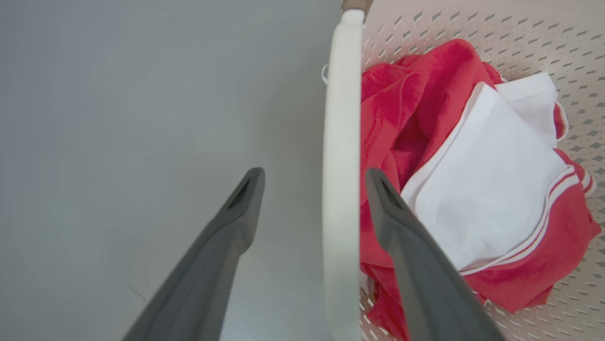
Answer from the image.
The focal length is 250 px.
Input: Which of these two is further from the camera: pixel x=211, y=189, pixel x=500, y=141?
Output: pixel x=211, y=189
Input: the depth at pixel x=107, y=179, in millimeters? A rough figure will do. Number only.
Output: 216
Input: Tell me how far it is between pixel x=500, y=141 and pixel x=107, y=179. Measure in millimeters. A rough figure will do. Number only.
Output: 297
